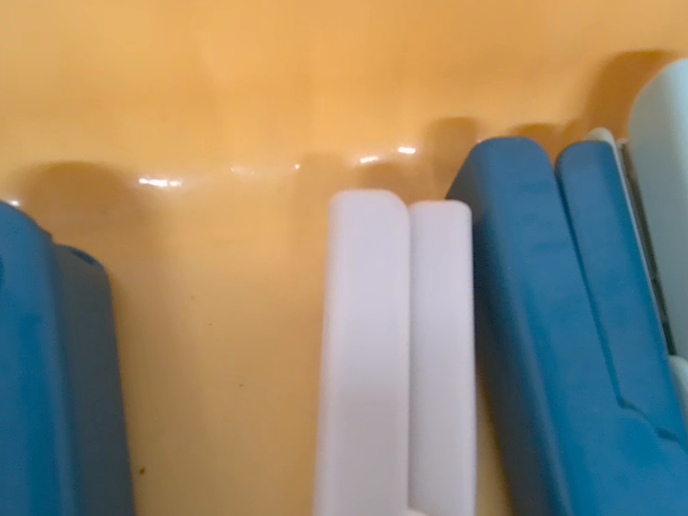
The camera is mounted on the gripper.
Where along the depth axis is the spot at pixel (619, 34), counting from the camera in mm?
=> 106 millimetres
What's the range from the camera to the spot at pixel (53, 191) in mm?
=> 116 millimetres
what is distance of the spot at pixel (39, 364) to the camera
Answer in mm.
=> 84 millimetres
How far is the spot at pixel (162, 258) located from the spot at pixel (39, 364) in mm?
=> 37 millimetres
The spot at pixel (323, 470) is how far from the camera in mm?
=> 73 millimetres
Based on this photo, what's the distance between the spot at pixel (339, 354) and the spot at pixel (619, 34) in mm?
=> 93 millimetres
